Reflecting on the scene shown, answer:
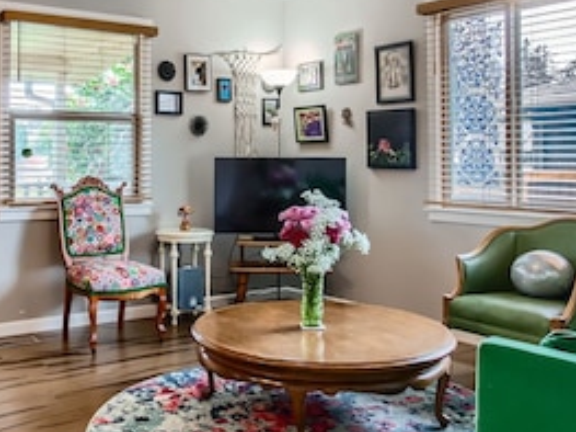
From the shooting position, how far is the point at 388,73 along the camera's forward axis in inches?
185

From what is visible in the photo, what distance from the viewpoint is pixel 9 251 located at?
421 centimetres

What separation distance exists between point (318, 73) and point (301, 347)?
2.96 metres

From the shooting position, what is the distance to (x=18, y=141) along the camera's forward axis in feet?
13.8

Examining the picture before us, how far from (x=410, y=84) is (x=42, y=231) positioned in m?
2.68

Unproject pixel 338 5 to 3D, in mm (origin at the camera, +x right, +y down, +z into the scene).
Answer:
(368, -1622, 5074)

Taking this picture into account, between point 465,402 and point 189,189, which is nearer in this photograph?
point 465,402

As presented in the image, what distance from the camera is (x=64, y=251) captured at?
166 inches

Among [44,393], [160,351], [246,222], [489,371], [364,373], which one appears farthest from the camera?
[246,222]

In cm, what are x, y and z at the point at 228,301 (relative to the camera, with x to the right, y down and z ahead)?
(-49, 66, 525)

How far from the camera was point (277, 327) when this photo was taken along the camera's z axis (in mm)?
3072

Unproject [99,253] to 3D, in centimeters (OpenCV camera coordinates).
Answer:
(-128, 25, 438)

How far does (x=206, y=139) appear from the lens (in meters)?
5.14

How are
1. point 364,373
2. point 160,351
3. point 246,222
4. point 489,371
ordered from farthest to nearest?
point 246,222
point 160,351
point 364,373
point 489,371

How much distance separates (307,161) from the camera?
4915mm

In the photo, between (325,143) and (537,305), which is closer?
(537,305)

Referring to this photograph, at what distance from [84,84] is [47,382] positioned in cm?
207

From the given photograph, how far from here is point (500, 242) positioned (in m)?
4.00

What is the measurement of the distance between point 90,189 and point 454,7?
2645 millimetres

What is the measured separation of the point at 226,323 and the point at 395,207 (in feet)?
6.62

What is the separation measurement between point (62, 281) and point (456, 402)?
2.57 meters

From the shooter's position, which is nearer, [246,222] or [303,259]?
[303,259]

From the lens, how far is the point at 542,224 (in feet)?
12.8
